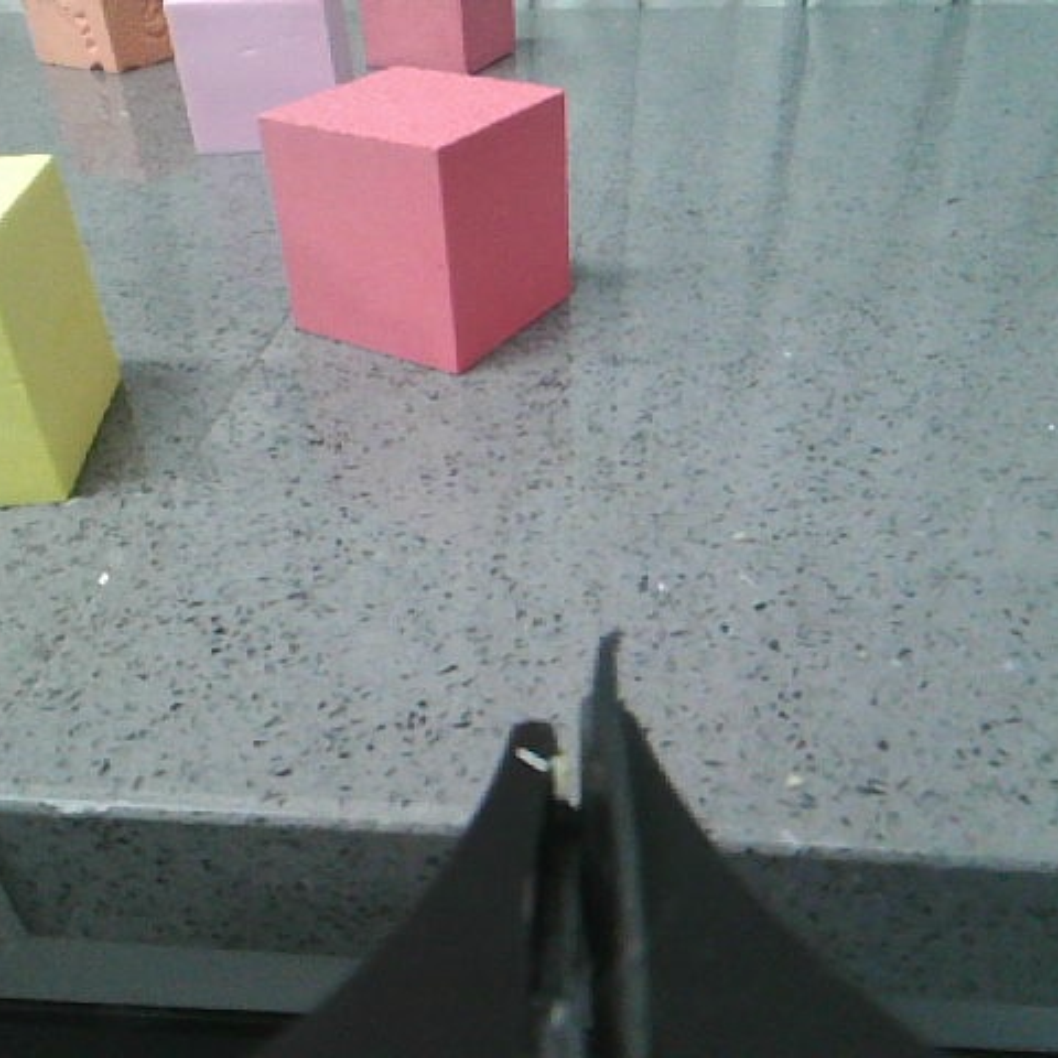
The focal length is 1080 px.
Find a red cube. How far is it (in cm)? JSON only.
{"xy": [419, 181], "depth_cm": 27.0}
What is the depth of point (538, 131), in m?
0.30
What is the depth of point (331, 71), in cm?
44.9
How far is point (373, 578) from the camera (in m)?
0.23
